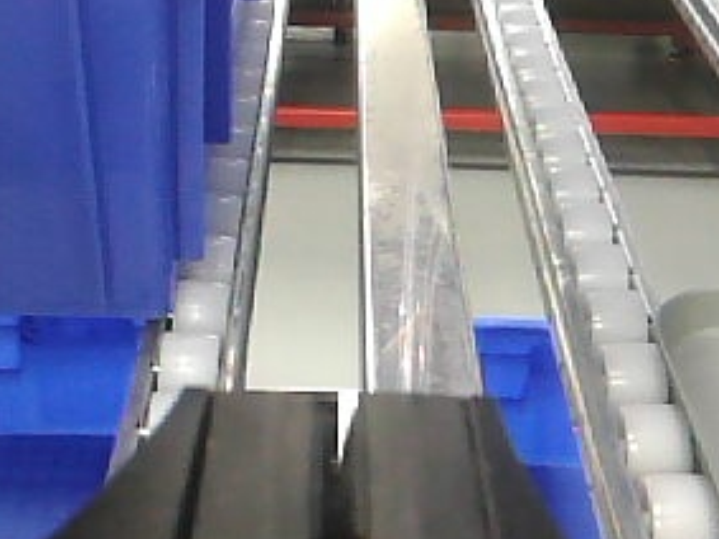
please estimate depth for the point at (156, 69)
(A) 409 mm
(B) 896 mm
A
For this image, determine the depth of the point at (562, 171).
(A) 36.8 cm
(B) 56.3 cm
B
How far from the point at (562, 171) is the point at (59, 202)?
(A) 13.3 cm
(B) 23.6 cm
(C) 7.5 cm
B
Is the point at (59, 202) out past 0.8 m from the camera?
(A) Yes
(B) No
B
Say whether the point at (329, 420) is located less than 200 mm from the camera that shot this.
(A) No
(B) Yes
B
